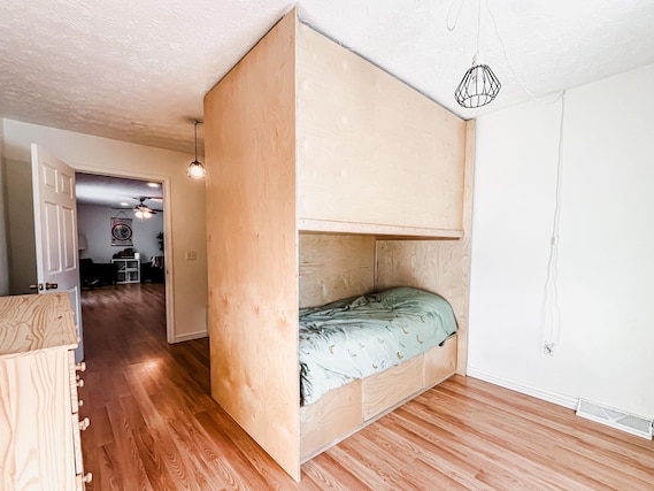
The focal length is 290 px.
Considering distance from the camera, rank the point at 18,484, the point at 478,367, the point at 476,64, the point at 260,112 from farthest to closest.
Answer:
the point at 478,367 → the point at 260,112 → the point at 476,64 → the point at 18,484

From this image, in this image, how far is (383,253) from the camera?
133 inches

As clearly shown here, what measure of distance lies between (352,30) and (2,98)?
2.69 metres

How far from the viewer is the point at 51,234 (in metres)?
2.25

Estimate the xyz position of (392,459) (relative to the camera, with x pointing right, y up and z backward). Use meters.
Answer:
(0.37, -1.20, -1.65)

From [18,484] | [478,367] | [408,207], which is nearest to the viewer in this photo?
[18,484]

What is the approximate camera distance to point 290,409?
1.49 m

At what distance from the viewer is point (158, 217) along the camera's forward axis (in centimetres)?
975

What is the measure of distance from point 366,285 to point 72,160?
128 inches

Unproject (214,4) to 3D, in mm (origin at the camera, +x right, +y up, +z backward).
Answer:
(-514, 1101, -1332)

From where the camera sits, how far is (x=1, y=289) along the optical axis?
2119 mm

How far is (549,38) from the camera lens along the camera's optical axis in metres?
1.57

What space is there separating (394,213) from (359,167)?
0.44 meters

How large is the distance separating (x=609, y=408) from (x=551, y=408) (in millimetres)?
333

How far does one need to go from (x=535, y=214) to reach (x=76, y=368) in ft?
9.40

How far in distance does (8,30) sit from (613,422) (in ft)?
13.8

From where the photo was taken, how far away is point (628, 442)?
1800 mm

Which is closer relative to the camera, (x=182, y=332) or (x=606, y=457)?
(x=606, y=457)

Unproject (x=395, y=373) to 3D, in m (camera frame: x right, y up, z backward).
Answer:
(0.50, -0.92, -2.13)

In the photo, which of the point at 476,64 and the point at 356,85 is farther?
the point at 356,85

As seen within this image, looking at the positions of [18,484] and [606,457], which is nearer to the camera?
[18,484]

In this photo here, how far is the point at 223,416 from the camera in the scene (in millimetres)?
2044

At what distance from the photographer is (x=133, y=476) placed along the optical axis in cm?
151
